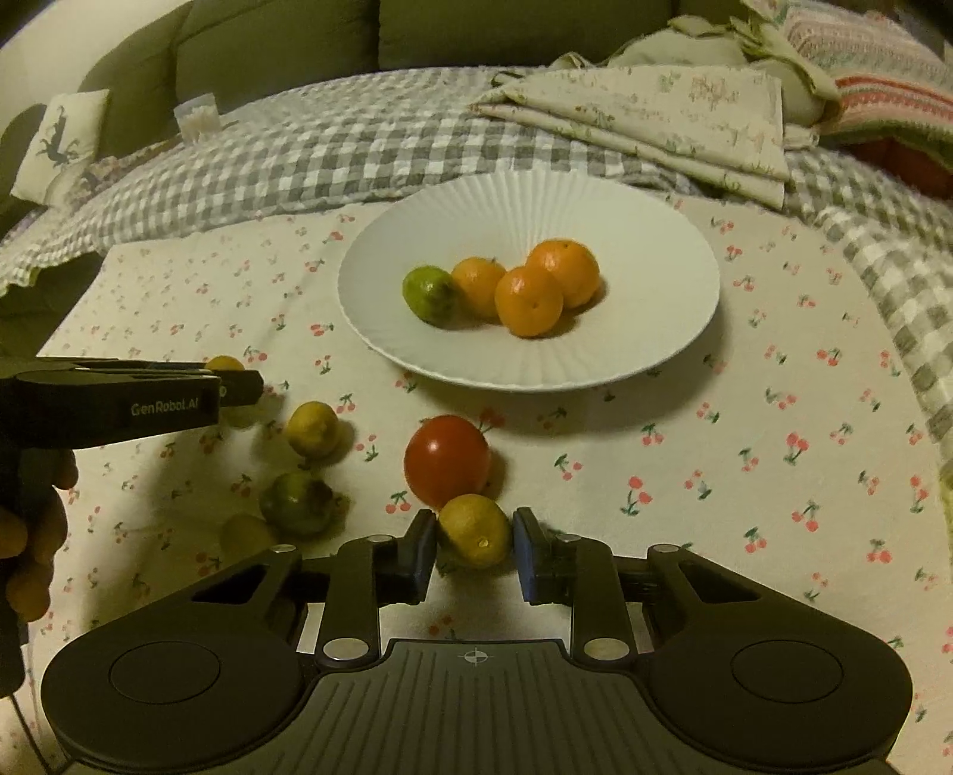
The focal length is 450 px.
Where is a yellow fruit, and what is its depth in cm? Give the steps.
Location: (475, 526)
Endpoints: (448, 502), (505, 558)
Size in the image = √((505 - 448)² + (558 - 502)²) = 80 px
True size ≈ 2.5 cm
Distance from the camera = focal length · true size / size in the image = 450 · 2.5 / 80 = 14.1 cm
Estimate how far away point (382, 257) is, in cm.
25.3
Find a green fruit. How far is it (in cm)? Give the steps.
Location: (432, 297)
Endpoints: (418, 317), (442, 270)
Size in the image = √((442 - 418)² + (317 - 270)²) = 53 px
True size ≈ 2.7 cm
Distance from the camera = focal length · true size / size in the image = 450 · 2.7 / 53 = 22.9 cm
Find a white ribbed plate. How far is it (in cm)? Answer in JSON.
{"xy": [656, 262], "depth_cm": 23.6}
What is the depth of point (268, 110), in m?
0.57
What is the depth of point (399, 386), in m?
0.23
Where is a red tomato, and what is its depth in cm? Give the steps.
Location: (448, 456)
Endpoints: (405, 476), (486, 443)
Size in the image = √((486 - 405)² + (476 - 443)²) = 87 px
True size ≈ 3.5 cm
Distance from the camera = focal length · true size / size in the image = 450 · 3.5 / 87 = 18.1 cm
